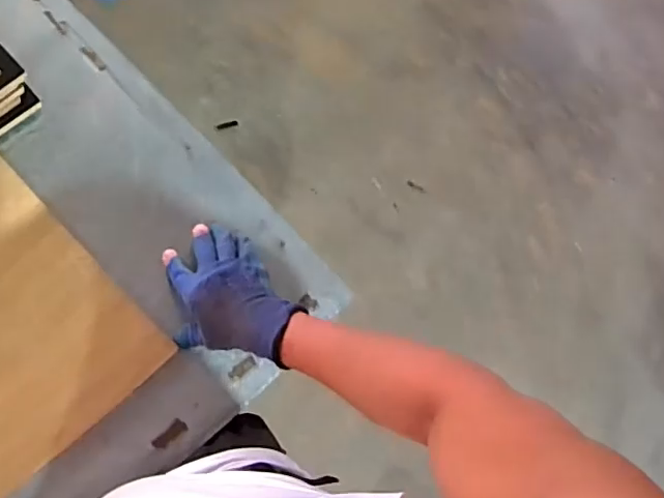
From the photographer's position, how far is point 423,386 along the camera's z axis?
1.567 ft

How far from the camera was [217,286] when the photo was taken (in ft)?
2.108

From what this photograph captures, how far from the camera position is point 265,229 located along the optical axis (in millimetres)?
767

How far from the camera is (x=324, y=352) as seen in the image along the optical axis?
566 mm

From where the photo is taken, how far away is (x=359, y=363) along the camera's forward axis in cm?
54.1

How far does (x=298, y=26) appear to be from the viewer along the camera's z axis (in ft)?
6.032

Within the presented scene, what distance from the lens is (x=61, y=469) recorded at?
611 millimetres

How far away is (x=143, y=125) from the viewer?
28.96 inches

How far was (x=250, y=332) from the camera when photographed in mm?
606
